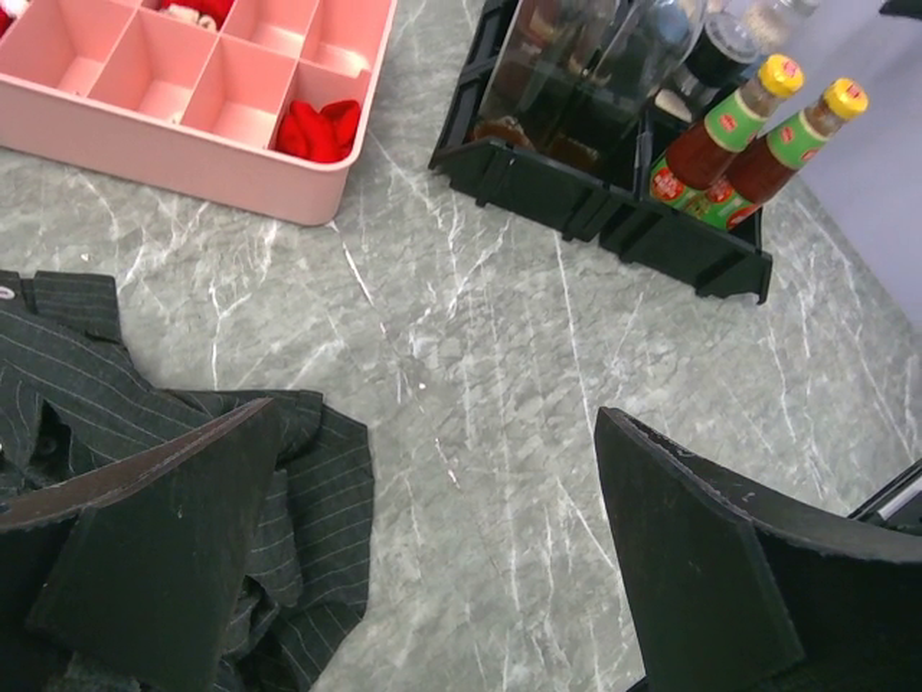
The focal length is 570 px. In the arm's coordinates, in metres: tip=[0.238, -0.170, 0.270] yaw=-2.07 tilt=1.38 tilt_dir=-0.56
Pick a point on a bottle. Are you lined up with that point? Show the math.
Bottle: pixel (696, 159)
Where the gripper would land if lowered vertically: (331, 548)
Error right in the image ≈ 0.253 m
Error up in the image ≈ 0.311 m
Image right, in the arm's axes = (cos(yaw), sin(yaw)) = (cos(-2.07), sin(-2.07)) = (-0.479, -0.878)
Image up, in the arm's axes = (-sin(yaw), cos(yaw)) = (0.878, -0.479)
Move = error right × image right + error up × image up = 0.253 × (-0.479, -0.878) + 0.311 × (0.878, -0.479) = (0.152, -0.371) m
Target = tip + move = (0.238, -0.170) + (0.152, -0.371) = (0.390, -0.541) m
Length of the move = √(0.152² + (-0.371)²) = 0.401 m
Lined up (within 0.02 m)? 0.401 ≥ 0.02, so no
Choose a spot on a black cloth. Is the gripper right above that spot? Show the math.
Black cloth: pixel (78, 410)
Where the gripper would land if lowered vertically: (331, 548)
Error right in the image ≈ -0.136 m
Error up in the image ≈ 0.044 m
Image right, in the arm's axes = (cos(yaw), sin(yaw)) = (cos(-2.07), sin(-2.07)) = (-0.479, -0.878)
Image up, in the arm's axes = (-sin(yaw), cos(yaw)) = (0.878, -0.479)
Move = error right × image right + error up × image up = -0.136 × (-0.479, -0.878) + 0.044 × (0.878, -0.479) = (0.104, 0.098) m
Target = tip + move = (0.238, -0.170) + (0.104, 0.098) = (0.342, -0.072) m
Length of the move = √(0.104² + 0.098²) = 0.143 m
Lined up (within 0.02 m)? 0.143 ≥ 0.02, so no
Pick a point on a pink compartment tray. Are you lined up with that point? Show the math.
Pink compartment tray: pixel (120, 90)
Where the gripper would land if lowered vertically: (331, 548)
Error right in the image ≈ -0.198 m
Error up in the image ≈ 0.308 m
Image right, in the arm's axes = (cos(yaw), sin(yaw)) = (cos(-2.07), sin(-2.07)) = (-0.479, -0.878)
Image up, in the arm's axes = (-sin(yaw), cos(yaw)) = (0.878, -0.479)
Move = error right × image right + error up × image up = -0.198 × (-0.479, -0.878) + 0.308 × (0.878, -0.479) = (0.365, 0.026) m
Target = tip + move = (0.238, -0.170) + (0.365, 0.026) = (0.603, -0.144) m
Length of the move = √(0.365² + 0.026²) = 0.366 m
Lined up (within 0.02 m)? 0.366 ≥ 0.02, so no
